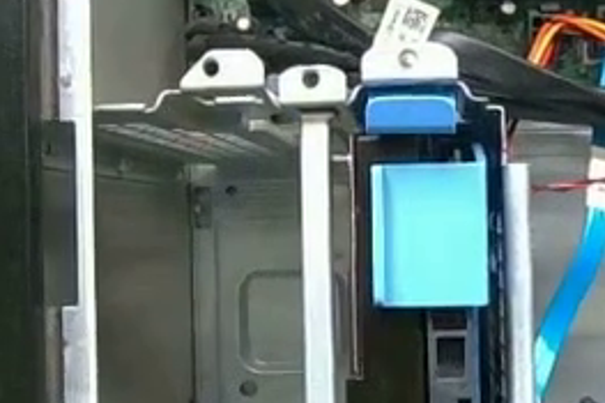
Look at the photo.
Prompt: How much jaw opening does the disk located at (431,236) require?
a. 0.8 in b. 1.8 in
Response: a

